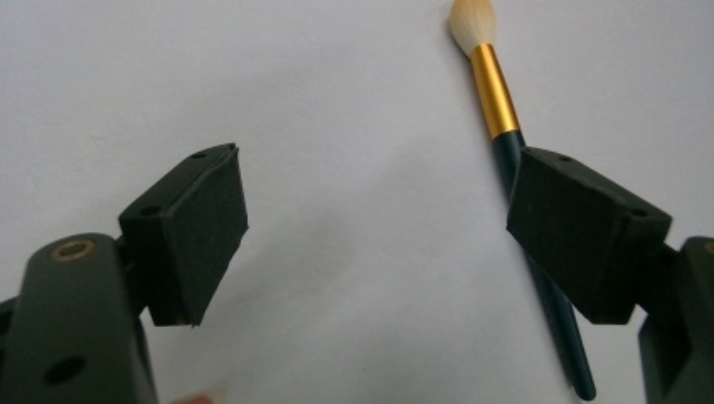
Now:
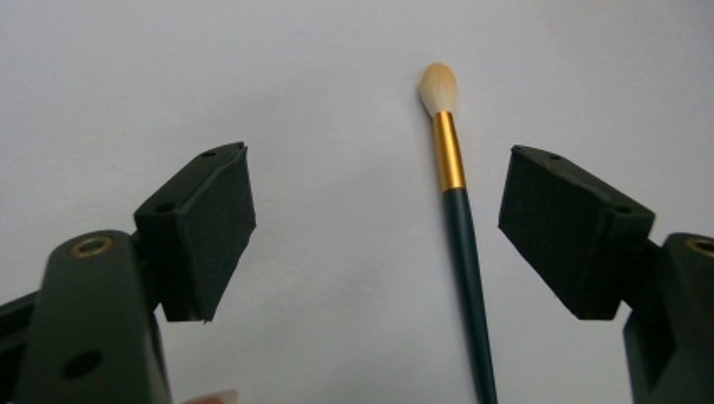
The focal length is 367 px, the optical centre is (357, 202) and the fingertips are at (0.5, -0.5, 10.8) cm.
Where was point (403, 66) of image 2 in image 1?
[425, 0]
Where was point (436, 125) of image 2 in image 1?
[476, 61]
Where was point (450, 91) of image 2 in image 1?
[488, 20]
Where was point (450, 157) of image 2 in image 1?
[497, 96]
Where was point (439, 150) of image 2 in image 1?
[483, 90]
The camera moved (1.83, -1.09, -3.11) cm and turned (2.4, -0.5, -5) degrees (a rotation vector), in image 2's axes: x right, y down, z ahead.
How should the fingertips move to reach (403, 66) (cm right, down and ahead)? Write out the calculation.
Same point in image 1: (425, 0)
Lens distortion: small
Corrected for the turn = (425, 0) rotated by (-2.4, 0.5, 5) degrees = (443, 26)
Shift in x = 443 - 403 = 40 px
Pixels from centre = 443 - 357 = 86 px
Depth = (focal length × move right - pixels from centre × move ahead) / shift = (367 × 1.83 - 86 × (-3.11)) / 40 = (671.61 - (-267.46)) / 40 = 939.07 / 40 = 23.5 cm
Right of the camera = (x - centre x) × depth / focal length = (403 - 357) × 23.5 / 367 = 2.9 cm
Down from the camera = (y - centre y) × depth / focal length = (66 - 202) × 23.5 / 367 = -8.7 cm
From the fingertips = (right, down, depth) - fingertips = (2.9, -8.7, 23.5) - (0.5, -0.5, 10.8) = (2.4, -8.2, 12.7) cm
Would closing now pinch that exact spot? no
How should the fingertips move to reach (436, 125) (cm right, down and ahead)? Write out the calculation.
Same point in image 1: (476, 61)
Lens distortion: small
Corrected for the turn = (476, 61) rotated by (-2.4, 0.5, 5) degrees = (489, 89)
Shift in x = 489 - 436 = 53 px
Pixels from centre = 489 - 357 = 132 px
Depth = (focal length × move right - pixels from centre × move ahead) / shift = (367 × 1.83 - 132 × (-3.11)) / 53 = (671.61 - (-410.52)) / 53 = 1082.13 / 53 = 20.4 cm
Right of the camera = (x - centre x) × depth / focal length = (436 - 357) × 20.4 / 367 = 4.4 cm
Down from the camera = (y - centre y) × depth / focal length = (125 - 202) × 20.4 / 367 = -4.3 cm
From the fingertips = (right, down, depth) - fingertips = (4.4, -4.3, 20.4) - (0.5, -0.5, 10.8) = (3.9, -3.8, 9.6) cm
Would closing now pinch that exact spot? no
